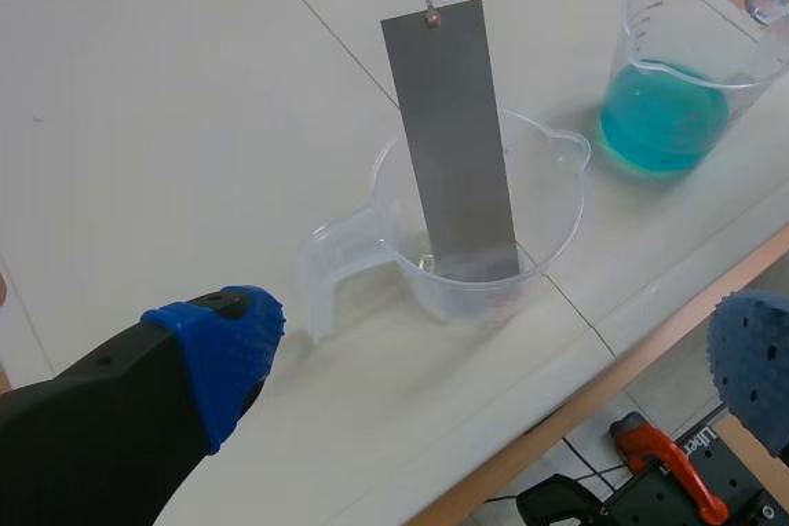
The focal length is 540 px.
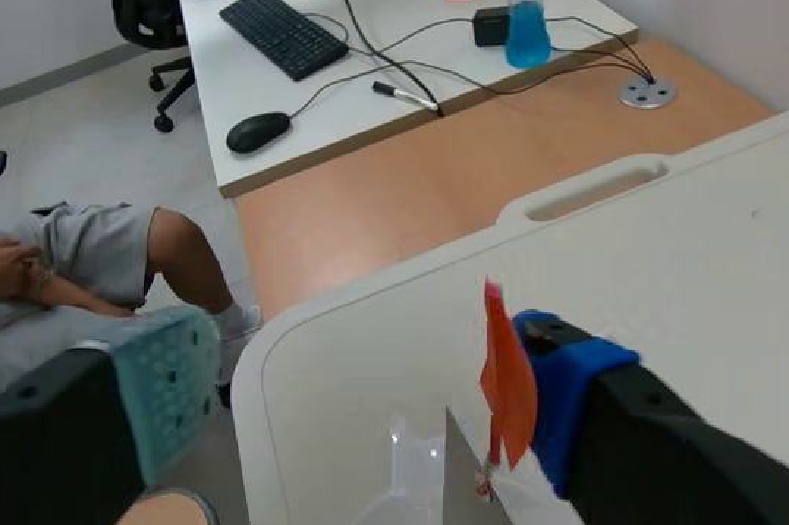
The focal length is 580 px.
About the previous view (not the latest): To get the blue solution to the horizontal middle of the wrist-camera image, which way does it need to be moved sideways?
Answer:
left
